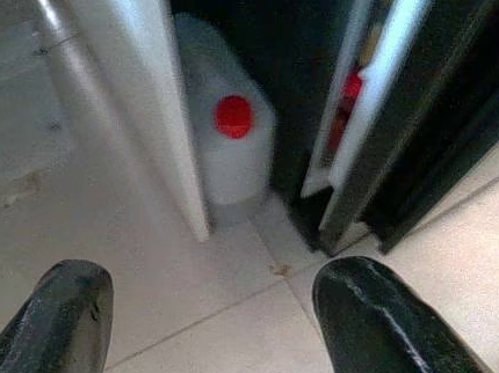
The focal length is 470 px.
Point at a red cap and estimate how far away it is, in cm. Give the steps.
Position in the image: (233, 114)
Edges: (233, 95), (233, 139)
Size in pixels = 139 − 95 = 44 px
True size ≈ 4.4 cm
Depth = focal length × true size ÷ size in pixels = 470 × 4.4 ÷ 44 = 47.0 cm
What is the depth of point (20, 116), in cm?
82.4
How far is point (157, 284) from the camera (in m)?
0.703
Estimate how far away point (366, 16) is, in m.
0.334
